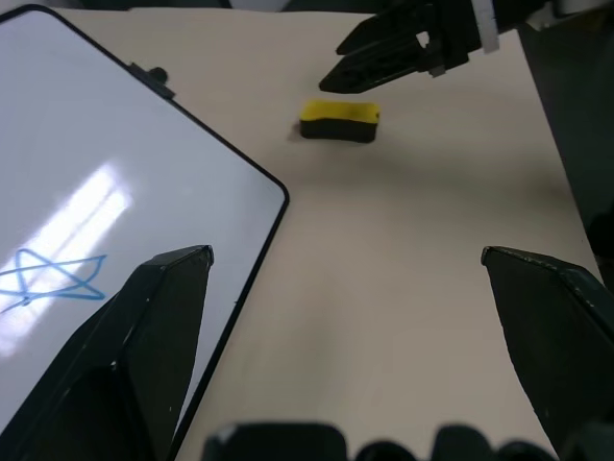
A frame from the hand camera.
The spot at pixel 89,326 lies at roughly 6.4 centimeters from the camera.
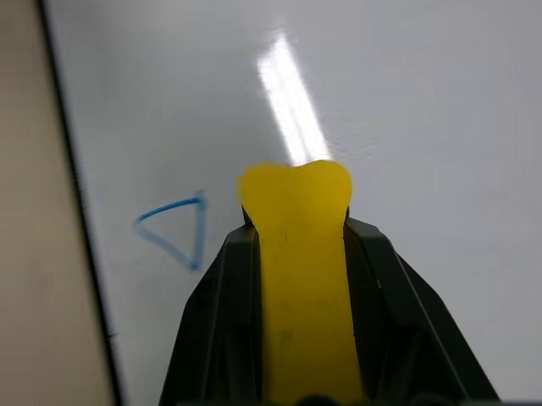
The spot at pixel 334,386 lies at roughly 7.2 centimeters from the camera.
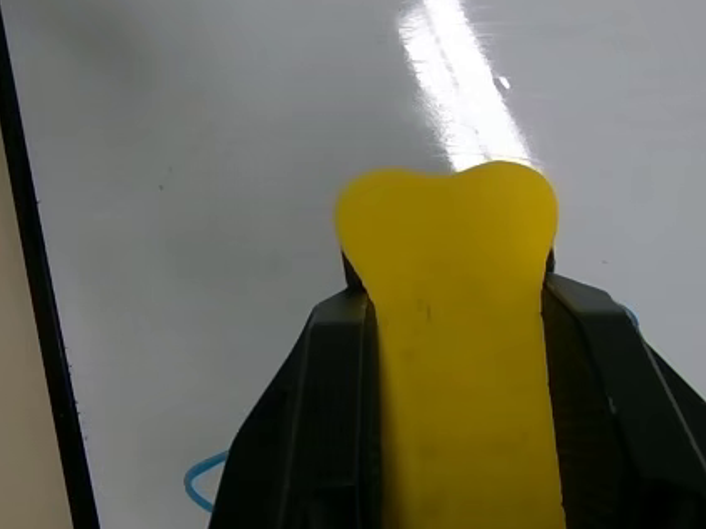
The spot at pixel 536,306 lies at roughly 8.9 centimeters from the camera.
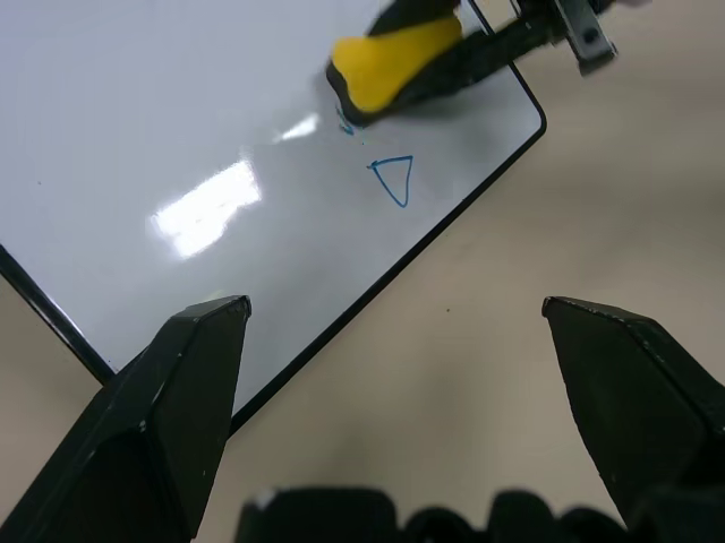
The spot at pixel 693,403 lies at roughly 6.1 centimeters from the camera.
